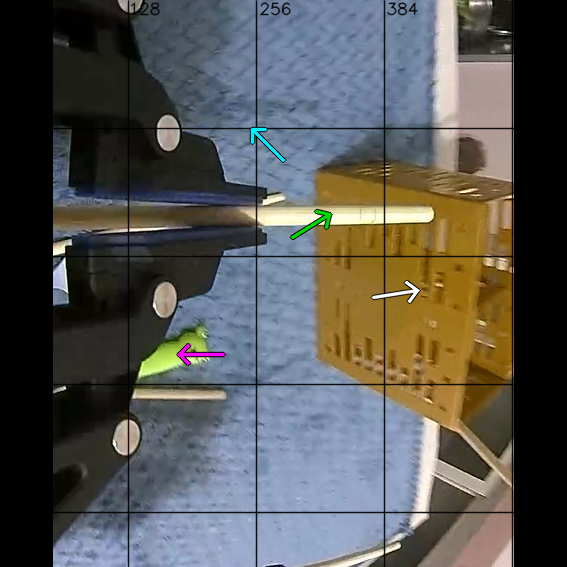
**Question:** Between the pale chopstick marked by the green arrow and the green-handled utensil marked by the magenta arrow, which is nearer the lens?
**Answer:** The pale chopstick, by the look of it.

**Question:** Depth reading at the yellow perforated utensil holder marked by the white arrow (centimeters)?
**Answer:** The camera is 25.1 cm from the yellow perforated utensil holder marked by the white arrow.

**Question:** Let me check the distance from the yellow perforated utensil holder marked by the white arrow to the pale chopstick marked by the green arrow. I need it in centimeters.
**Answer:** I get 13.6 cm.

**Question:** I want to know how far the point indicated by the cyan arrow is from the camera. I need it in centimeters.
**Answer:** The depth is 25.4 cm.

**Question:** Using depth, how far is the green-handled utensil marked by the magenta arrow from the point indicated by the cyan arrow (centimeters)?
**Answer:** Just about 14.0 cm.

